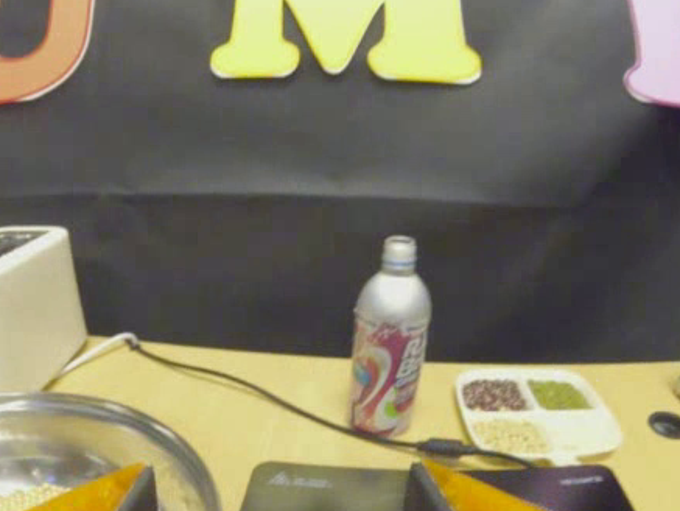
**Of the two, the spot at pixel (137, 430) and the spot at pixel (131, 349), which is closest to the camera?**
The spot at pixel (137, 430)

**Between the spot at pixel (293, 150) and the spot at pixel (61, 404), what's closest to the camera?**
The spot at pixel (61, 404)

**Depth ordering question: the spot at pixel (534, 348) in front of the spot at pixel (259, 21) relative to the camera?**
No

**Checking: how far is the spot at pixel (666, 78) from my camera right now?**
58.4 centimetres

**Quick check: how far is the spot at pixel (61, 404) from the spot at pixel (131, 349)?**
25.5 centimetres

